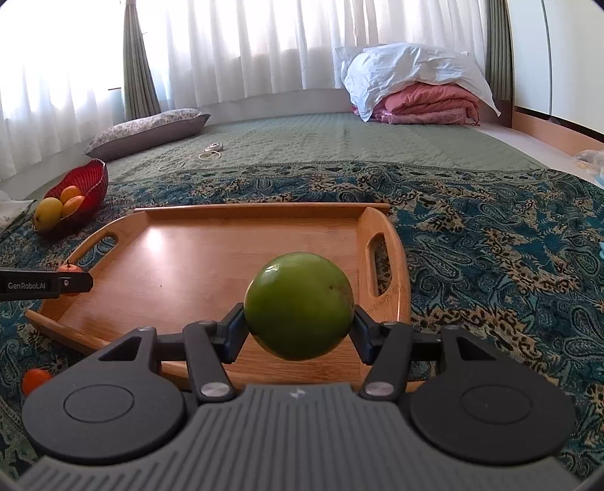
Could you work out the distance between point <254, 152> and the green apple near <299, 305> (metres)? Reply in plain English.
0.724 m
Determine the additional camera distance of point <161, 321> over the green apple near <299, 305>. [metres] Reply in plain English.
It's 0.106 m deeper.
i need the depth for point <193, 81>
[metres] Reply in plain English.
1.468 m or so.
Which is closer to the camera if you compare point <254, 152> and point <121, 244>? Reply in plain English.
The nearer one is point <121, 244>.
